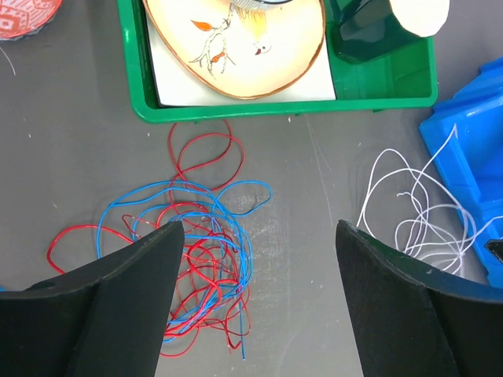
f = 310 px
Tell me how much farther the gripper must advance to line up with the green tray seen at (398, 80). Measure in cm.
~31.4 cm

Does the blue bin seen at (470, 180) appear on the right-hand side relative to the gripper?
yes

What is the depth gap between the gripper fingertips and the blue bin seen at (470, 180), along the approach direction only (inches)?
~8.2 in

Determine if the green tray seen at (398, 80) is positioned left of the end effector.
no

